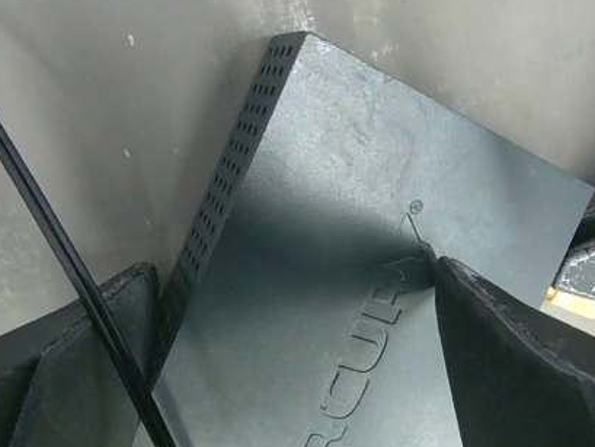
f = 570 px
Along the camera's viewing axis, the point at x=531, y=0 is 16.8 cm out.
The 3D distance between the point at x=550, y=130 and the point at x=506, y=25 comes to 3.8 cm.
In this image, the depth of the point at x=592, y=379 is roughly 7.5 cm.
